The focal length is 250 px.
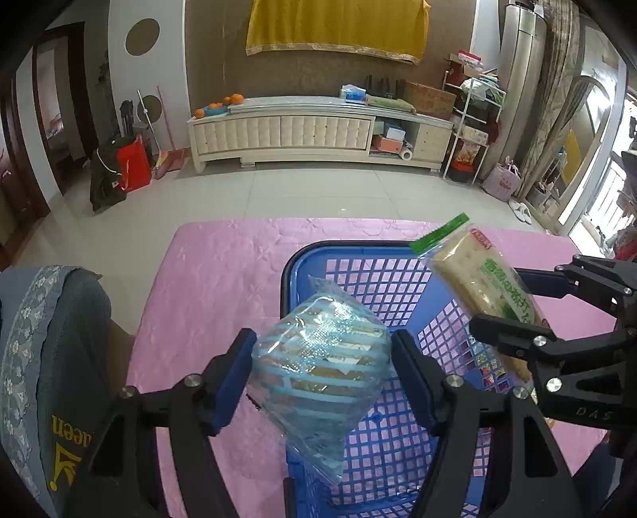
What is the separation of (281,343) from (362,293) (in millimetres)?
167

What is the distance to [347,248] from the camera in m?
0.207

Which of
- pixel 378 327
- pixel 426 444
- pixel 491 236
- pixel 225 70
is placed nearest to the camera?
pixel 378 327

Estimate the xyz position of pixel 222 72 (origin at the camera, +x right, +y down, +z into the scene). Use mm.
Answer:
(-674, -1313, 1152)

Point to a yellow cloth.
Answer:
[339,28]

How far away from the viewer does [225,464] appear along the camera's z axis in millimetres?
171

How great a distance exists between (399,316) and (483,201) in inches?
64.83

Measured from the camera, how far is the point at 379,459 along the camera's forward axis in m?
0.185

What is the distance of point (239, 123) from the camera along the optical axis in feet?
3.880

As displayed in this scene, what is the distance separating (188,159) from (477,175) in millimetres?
2209

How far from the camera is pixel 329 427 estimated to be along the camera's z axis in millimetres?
82

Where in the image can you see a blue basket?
(302, 255)

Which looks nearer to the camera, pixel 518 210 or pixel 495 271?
pixel 495 271

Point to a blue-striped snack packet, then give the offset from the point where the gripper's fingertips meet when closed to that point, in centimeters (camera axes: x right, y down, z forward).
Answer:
[318, 366], offset (-0.1, 0.3, -4.4)

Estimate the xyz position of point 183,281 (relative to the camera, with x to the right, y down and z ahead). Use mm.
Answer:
(-203, 22, 317)

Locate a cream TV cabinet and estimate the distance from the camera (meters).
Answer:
(302, 132), 1.283 meters

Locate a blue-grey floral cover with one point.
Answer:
(25,338)

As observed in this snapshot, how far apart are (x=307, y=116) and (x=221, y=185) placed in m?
0.637

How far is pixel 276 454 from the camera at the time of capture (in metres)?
0.187

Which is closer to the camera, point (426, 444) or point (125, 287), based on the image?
point (426, 444)

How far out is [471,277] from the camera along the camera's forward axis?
0.117 metres

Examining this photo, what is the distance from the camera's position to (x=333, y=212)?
1151 mm
